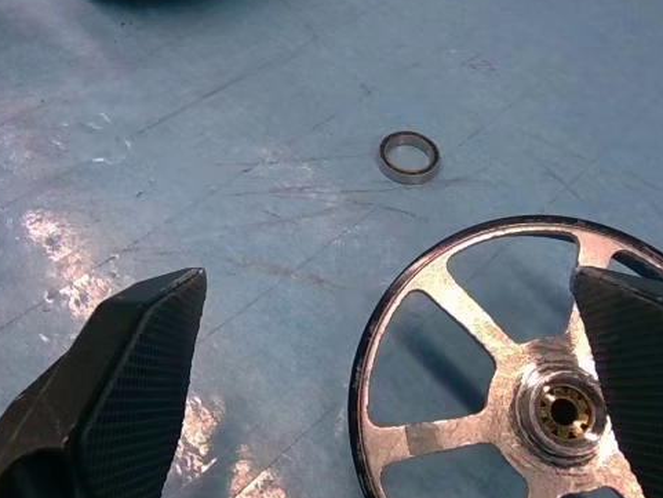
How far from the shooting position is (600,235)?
4.68 inches

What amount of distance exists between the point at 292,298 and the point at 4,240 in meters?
0.087

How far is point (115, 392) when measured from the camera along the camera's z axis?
0.067 meters

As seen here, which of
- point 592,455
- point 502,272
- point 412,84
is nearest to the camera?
point 592,455

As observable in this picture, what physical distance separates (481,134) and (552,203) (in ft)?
0.115

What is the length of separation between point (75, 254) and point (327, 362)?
7.9 centimetres

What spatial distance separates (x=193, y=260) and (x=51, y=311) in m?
0.040

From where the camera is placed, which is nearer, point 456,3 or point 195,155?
point 195,155

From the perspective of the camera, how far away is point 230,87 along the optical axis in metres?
0.196

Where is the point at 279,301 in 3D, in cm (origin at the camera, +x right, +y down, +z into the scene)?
(-1.5, 1.5, 15.3)

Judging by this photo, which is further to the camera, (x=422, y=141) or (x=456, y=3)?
(x=456, y=3)

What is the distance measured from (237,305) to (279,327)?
1.3cm

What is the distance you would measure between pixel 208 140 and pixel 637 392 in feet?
0.473

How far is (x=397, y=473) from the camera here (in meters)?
0.130

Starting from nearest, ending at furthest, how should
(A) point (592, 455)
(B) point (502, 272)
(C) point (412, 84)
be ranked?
(A) point (592, 455) < (B) point (502, 272) < (C) point (412, 84)

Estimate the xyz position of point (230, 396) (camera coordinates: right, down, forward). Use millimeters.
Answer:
(-25, 37, 138)

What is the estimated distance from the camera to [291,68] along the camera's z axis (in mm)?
203

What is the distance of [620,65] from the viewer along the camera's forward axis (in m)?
0.225

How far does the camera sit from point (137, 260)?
0.157 m

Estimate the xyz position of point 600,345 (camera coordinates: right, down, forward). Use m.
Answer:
(0.047, 0.017, 0.096)

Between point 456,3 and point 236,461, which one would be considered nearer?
point 236,461

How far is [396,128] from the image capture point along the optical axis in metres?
0.192

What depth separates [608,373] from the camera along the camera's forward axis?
94 millimetres
